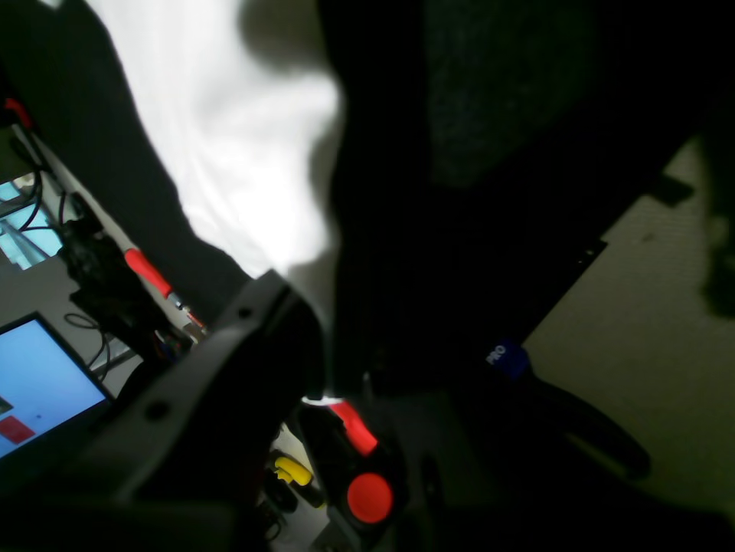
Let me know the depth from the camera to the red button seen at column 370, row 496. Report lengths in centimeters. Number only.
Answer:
20.5
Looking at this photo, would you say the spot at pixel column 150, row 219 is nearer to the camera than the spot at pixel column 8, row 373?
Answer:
Yes.
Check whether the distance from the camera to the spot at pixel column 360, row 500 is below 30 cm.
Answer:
Yes.
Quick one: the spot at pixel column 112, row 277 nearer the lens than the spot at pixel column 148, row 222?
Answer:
No.
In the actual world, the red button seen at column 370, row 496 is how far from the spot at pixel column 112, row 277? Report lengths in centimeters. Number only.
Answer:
51.5
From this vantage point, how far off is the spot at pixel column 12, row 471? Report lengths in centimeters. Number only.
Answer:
89.3
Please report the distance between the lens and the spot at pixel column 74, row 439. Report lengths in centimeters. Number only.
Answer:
94.7
